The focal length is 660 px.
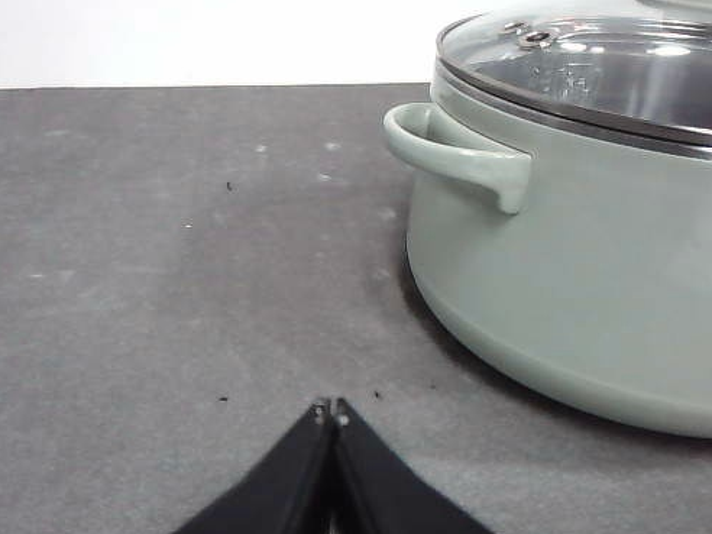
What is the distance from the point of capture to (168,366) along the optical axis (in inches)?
12.51

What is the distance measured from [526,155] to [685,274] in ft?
0.228

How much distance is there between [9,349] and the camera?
1.063 ft

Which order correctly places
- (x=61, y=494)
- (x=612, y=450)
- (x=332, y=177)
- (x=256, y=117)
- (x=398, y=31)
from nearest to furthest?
(x=61, y=494)
(x=612, y=450)
(x=332, y=177)
(x=256, y=117)
(x=398, y=31)

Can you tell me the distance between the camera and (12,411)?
0.287 m

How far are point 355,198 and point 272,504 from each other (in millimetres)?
415

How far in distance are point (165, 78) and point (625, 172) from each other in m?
0.614

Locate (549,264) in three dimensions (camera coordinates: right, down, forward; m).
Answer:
(0.075, -0.001, 0.260)

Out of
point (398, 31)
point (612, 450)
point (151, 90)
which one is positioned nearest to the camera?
point (612, 450)

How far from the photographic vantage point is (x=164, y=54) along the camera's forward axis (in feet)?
2.366

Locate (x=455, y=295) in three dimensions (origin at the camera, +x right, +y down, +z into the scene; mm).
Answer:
(46, 14, 308)

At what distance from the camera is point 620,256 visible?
0.242m

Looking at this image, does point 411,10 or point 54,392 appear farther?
point 411,10

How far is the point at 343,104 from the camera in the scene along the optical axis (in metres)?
0.687

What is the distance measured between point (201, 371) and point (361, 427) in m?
0.219

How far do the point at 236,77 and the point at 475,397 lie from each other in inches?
21.94

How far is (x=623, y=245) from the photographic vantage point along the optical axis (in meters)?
0.241

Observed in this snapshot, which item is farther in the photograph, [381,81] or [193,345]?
[381,81]

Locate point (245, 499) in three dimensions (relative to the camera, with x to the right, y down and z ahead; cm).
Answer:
(-1.5, 3.2, 8.8)

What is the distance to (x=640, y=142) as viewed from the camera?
22.7 cm

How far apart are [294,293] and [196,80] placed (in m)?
0.452

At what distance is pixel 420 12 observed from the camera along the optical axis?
764 millimetres

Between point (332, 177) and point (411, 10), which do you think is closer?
point (332, 177)
